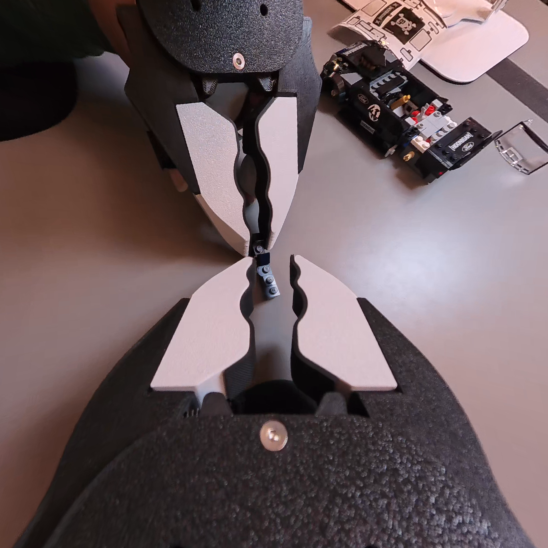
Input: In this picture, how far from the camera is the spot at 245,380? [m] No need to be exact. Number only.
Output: 0.07
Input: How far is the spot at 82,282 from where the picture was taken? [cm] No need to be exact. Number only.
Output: 16
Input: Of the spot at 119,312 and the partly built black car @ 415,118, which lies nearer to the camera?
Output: spot at 119,312
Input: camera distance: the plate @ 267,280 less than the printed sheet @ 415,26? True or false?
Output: True
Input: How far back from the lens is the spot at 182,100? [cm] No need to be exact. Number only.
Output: 11
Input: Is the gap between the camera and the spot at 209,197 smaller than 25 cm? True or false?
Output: True
